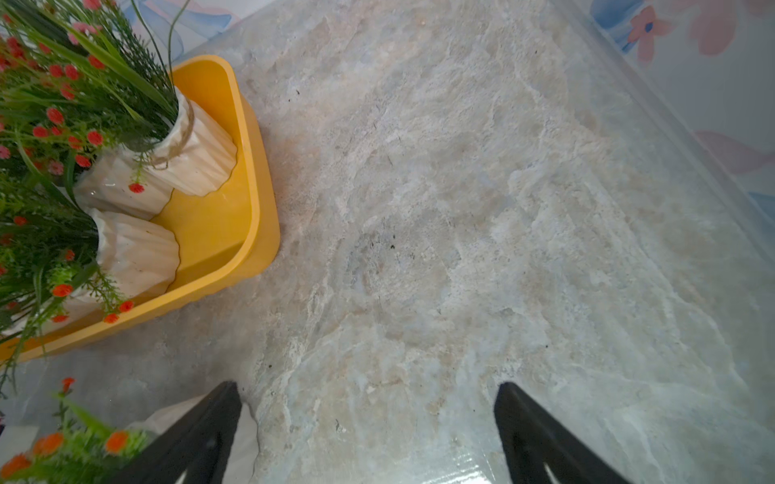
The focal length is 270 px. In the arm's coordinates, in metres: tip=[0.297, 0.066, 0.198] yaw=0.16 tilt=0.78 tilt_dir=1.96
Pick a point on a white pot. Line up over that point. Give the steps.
White pot: at (195, 157)
Going straight down, the gripper lands at: (414, 354)
Offset right in the picture: about -0.236 m
Offset up in the picture: about 0.196 m
Picture right, in the arm's axes = (cos(yaw), sin(yaw)) = (cos(0.16), sin(0.16)) = (0.987, 0.159)
Picture up, in the arm's axes = (-sin(yaw), cos(yaw)) = (-0.159, 0.987)
Move = offset right * picture right + offset up * picture up = -0.236 * (0.987, 0.159) + 0.196 * (-0.159, 0.987) = (-0.264, 0.156) m
Goal = tip + move = (0.297, 0.066) + (-0.264, 0.156) = (0.033, 0.222) m
Length of the move = sqrt((-0.264)^2 + 0.156^2) = 0.307 m
Lined up to begin with (within 0.02 m)? 0.307 >= 0.02, so no
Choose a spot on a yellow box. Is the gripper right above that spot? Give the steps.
Yellow box: at (224, 226)
Going straight down, the gripper lands at: (414, 354)
Offset right in the picture: about -0.235 m
Offset up in the picture: about 0.138 m
Picture right, in the arm's axes = (cos(yaw), sin(yaw)) = (cos(0.16), sin(0.16)) = (0.987, 0.159)
Picture up, in the arm's axes = (-sin(yaw), cos(yaw)) = (-0.159, 0.987)
Move = offset right * picture right + offset up * picture up = -0.235 * (0.987, 0.159) + 0.138 * (-0.159, 0.987) = (-0.254, 0.099) m
Goal = tip + move = (0.297, 0.066) + (-0.254, 0.099) = (0.043, 0.165) m
Length of the move = sqrt((-0.254)^2 + 0.099^2) = 0.273 m
Lined up (within 0.02 m)? 0.273 >= 0.02, so no
